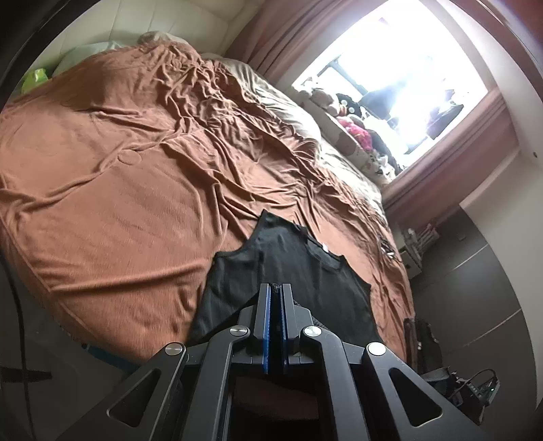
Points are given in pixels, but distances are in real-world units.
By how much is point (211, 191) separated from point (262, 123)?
0.567 meters

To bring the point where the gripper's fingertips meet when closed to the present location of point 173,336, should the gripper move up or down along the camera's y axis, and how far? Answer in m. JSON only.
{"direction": "down", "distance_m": 0.091}

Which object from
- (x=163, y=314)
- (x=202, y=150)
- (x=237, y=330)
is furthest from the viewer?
(x=202, y=150)

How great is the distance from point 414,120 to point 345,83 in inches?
32.09

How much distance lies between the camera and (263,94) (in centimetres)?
95.4

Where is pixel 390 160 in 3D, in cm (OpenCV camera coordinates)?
(113.6, -72.7, 169.6)

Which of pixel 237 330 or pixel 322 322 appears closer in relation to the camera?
pixel 237 330

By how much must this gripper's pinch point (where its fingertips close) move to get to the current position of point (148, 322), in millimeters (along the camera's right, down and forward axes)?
(-151, 72, 75)

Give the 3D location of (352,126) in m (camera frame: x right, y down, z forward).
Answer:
(0.710, -0.978, 1.587)

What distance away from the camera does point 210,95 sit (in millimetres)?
613

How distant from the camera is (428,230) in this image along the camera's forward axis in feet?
5.256

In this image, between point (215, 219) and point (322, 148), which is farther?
point (322, 148)

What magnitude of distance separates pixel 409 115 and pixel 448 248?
52.27 inches

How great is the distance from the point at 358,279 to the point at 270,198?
0.354m

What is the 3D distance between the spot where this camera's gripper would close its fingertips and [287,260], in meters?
0.307

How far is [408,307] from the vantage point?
76.4 centimetres

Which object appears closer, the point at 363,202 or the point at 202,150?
the point at 202,150

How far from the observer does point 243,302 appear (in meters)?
0.310

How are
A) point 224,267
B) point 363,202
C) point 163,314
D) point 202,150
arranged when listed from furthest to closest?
point 363,202 → point 202,150 → point 224,267 → point 163,314

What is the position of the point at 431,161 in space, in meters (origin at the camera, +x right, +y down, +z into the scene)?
(1.274, -0.595, 1.247)

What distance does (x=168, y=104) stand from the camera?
1.602 feet

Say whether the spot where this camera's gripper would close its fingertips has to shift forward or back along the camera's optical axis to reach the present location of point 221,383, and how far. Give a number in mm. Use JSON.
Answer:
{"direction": "back", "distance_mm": 83}

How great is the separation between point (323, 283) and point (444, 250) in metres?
1.822

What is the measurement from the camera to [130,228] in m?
0.256

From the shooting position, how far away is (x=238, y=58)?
43.84 inches

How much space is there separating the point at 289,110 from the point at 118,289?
113.1cm

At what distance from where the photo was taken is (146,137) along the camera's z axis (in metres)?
0.374
